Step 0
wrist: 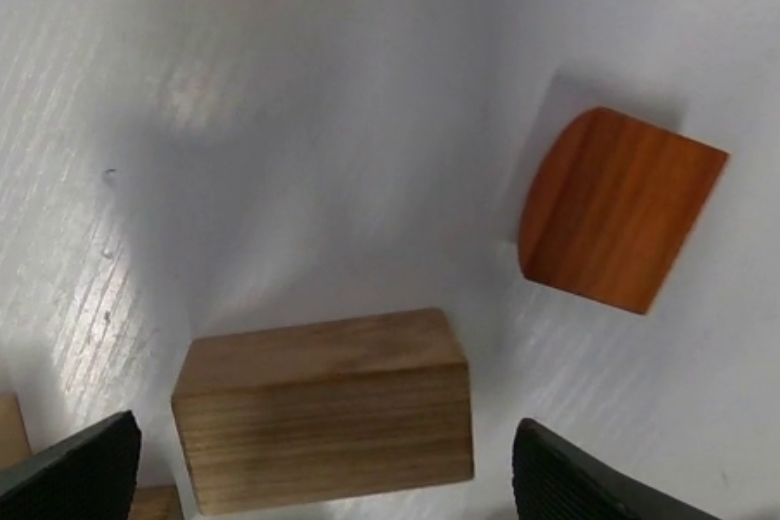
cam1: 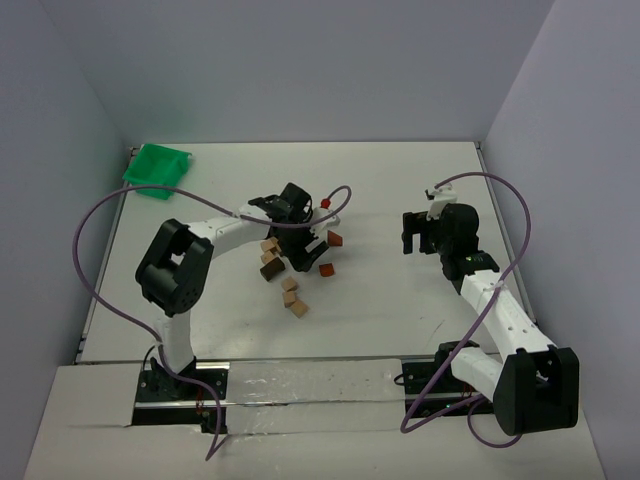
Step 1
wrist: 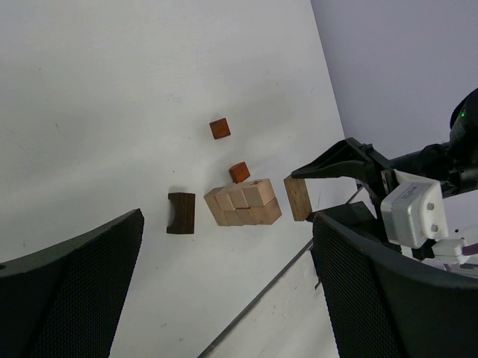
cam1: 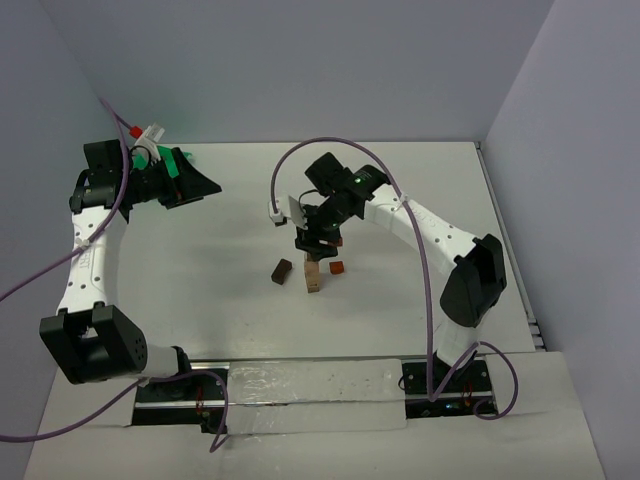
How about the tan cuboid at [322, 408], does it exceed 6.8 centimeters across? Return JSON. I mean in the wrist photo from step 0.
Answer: {"answer": false}
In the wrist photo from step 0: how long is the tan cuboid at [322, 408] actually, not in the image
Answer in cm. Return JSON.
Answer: {"answer_cm": 5.9}
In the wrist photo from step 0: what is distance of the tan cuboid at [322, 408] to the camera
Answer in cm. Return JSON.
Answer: {"answer_cm": 13.4}
